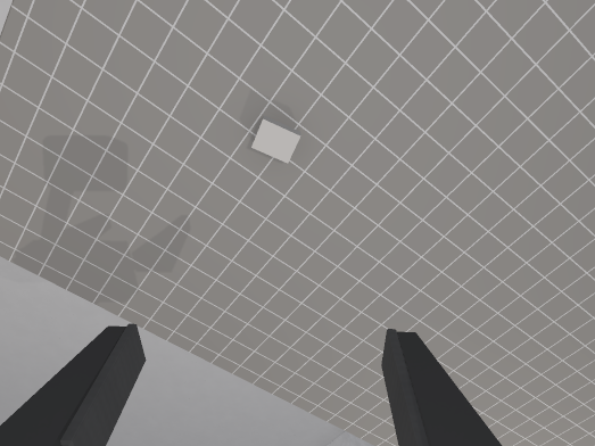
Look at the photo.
Up-down offset from the TCP line to the point at (263, 1), per the wrist camera?
a: up by 8.2 centimeters b: down by 8.2 centimeters
a
So is the point at (537, 66) left of the fingers, or right of them?
a: left b: right
b
Which side would I find the point at (321, 286) on relative to my fingers, left or right?
a: left b: right
b
For pointing straight at the point at (537, 66), is the needed shift up or down in the camera frame?
a: up b: down
a
In 3D, how far are the fingertips from the block?
a: 27.8 centimeters b: 253.2 centimeters c: 121.2 centimeters d: 58.0 centimeters
a
